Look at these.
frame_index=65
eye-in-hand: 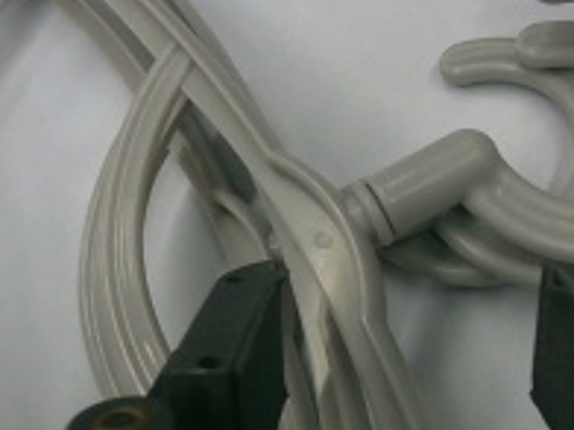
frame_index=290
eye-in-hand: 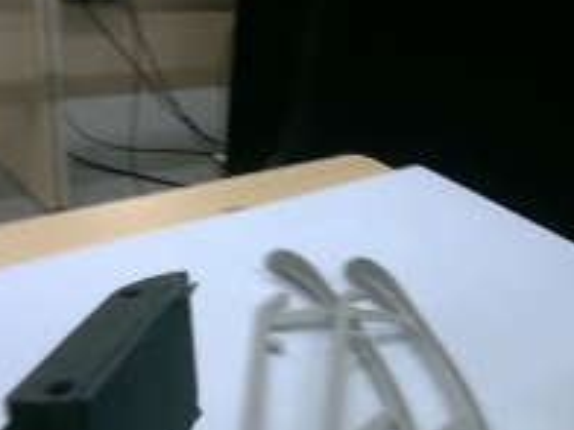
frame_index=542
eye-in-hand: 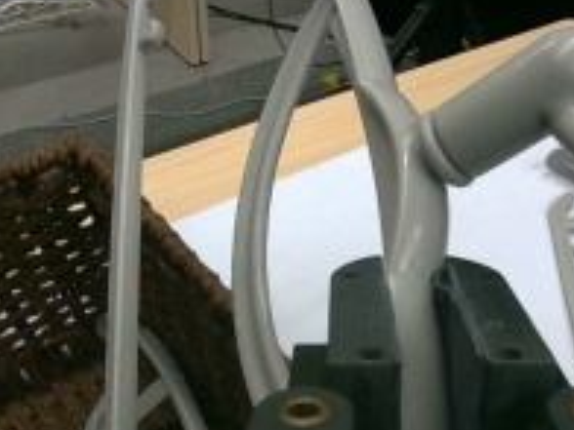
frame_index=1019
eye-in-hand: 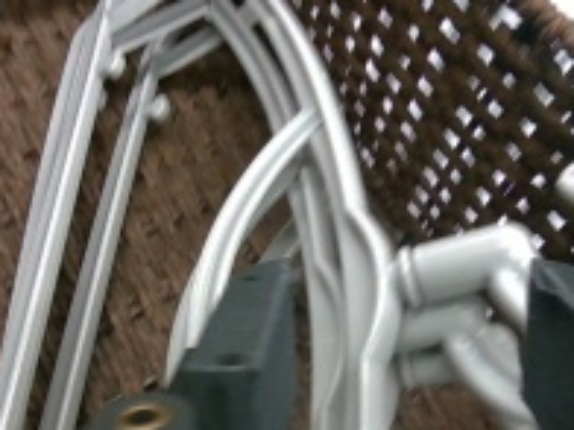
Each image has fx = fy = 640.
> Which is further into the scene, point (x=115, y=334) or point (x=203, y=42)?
Point (x=203, y=42).
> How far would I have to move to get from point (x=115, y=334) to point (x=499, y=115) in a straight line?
Around 13.7 cm.
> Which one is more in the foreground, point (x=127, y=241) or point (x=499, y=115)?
Point (x=499, y=115).
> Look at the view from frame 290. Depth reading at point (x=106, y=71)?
Around 175.2 cm.
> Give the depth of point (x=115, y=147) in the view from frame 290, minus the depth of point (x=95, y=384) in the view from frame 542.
188.6 cm.
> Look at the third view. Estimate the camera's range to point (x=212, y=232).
Around 41.7 cm.
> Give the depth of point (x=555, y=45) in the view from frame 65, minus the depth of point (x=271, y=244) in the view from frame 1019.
-9.0 cm.
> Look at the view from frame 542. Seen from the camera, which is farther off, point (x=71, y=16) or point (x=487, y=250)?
Point (x=71, y=16).
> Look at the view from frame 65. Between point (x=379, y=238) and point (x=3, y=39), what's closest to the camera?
Point (x=379, y=238).
